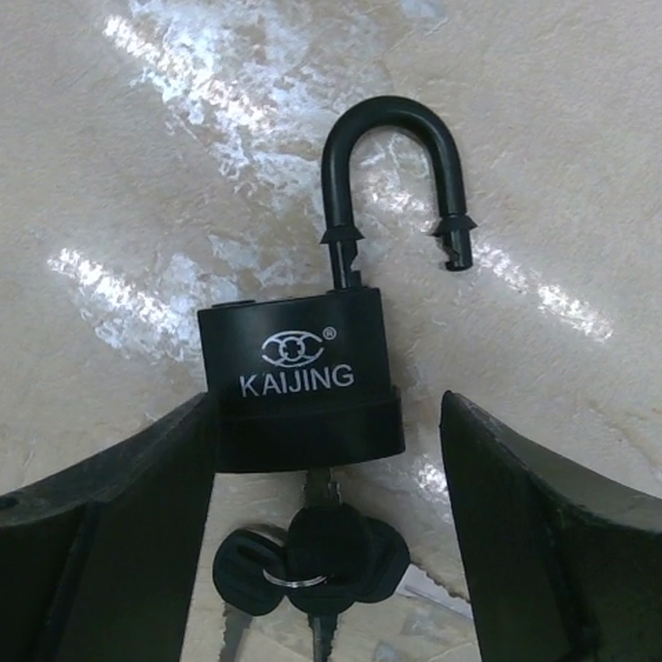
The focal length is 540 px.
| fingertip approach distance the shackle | 7 cm |
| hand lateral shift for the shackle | 2 cm right |
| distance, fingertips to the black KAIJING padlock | 1 cm |
